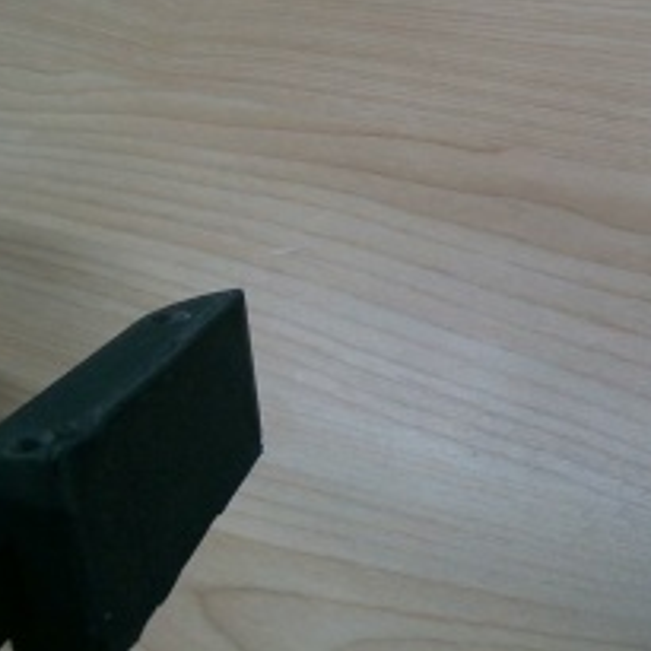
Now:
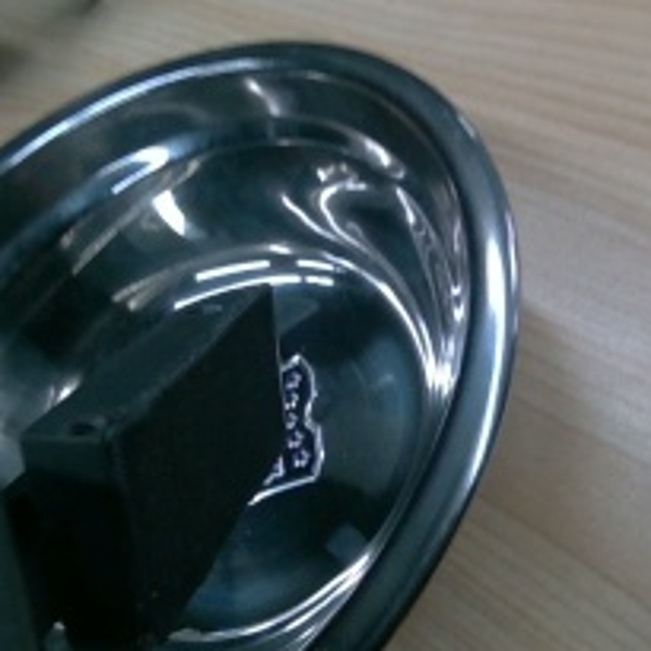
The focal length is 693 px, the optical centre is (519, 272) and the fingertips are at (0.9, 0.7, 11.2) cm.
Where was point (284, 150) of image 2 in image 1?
out of view
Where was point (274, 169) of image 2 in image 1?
out of view
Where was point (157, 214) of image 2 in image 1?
out of view
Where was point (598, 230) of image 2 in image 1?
[107, 313]
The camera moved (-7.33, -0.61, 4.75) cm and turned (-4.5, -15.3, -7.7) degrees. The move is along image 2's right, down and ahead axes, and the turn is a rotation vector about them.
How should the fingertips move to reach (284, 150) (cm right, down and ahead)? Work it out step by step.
Match in image 1: out of view, so can't triangulate
Estimated depth: about 15.0 cm
Right of the camera = (x - centre x) * depth / focal length = (284 - 519) * 15.0 / 693 = -5.1 cm
Down from the camera = (y - centre y) * depth / focal length = (150 - 272) * 15.0 / 693 = -2.6 cm
Offset = (right, down, depth) - fingertips = (-5.1, -2.6, 15.0) - (0.9, 0.7, 11.2) = (-6.0, -3.3, 3.8) cm
Is that point where the fingertips would close? no
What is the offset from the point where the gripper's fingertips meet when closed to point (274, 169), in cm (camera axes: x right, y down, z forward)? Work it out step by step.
Match in image 1: out of view, so can't triangulate
Estimated depth: about 15.2 cm
Right of the camera = (x - centre x) * depth / focal length = (274 - 519) * 15.2 / 693 = -5.4 cm
Down from the camera = (y - centre y) * depth / focal length = (169 - 272) * 15.2 / 693 = -2.3 cm
Offset = (right, down, depth) - fingertips = (-5.4, -2.3, 15.2) - (0.9, 0.7, 11.2) = (-6.3, -3.0, 4.0) cm
Is that point where the fingertips would close? no
